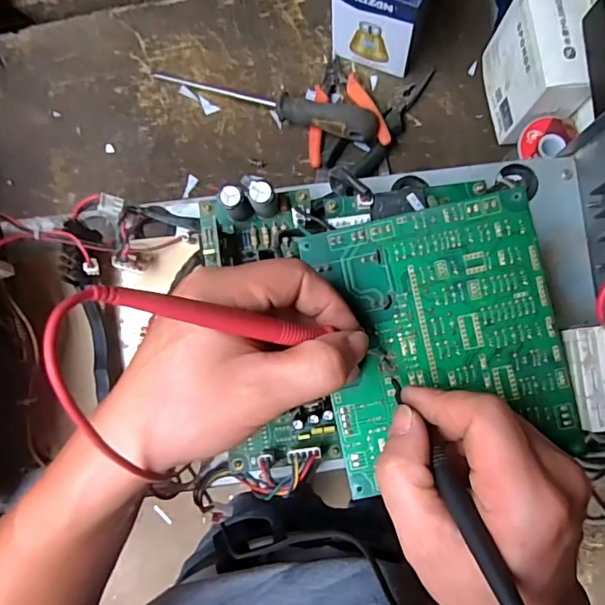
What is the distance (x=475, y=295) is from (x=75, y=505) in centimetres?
20.7

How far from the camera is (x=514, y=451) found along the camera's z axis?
0.186 meters

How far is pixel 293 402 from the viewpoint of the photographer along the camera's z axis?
20.7 cm

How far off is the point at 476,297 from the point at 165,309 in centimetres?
16.0

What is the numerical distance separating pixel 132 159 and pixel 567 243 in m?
0.422

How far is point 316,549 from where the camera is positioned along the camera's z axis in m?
0.409

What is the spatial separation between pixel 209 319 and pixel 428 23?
1.614ft

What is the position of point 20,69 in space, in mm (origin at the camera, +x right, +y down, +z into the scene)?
(-280, -232, 554)

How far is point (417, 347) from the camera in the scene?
265 mm

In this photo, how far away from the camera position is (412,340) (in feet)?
0.869

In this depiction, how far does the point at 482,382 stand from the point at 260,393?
0.125m

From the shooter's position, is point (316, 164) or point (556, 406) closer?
point (556, 406)

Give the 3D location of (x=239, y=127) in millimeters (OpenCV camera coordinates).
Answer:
(-63, -179, 543)

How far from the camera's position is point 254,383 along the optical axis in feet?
0.670

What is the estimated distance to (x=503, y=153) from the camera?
20.95 inches

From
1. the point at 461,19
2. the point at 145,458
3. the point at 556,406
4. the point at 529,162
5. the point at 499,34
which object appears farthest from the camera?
the point at 461,19

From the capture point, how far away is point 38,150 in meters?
0.543

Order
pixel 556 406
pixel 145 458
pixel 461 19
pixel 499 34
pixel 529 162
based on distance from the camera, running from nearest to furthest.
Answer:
pixel 145 458
pixel 556 406
pixel 529 162
pixel 499 34
pixel 461 19

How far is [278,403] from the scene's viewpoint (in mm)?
206

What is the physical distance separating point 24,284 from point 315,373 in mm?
226

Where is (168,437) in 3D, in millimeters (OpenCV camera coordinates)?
(-52, 53, 202)

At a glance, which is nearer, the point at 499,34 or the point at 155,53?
the point at 499,34

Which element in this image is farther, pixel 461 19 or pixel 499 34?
pixel 461 19
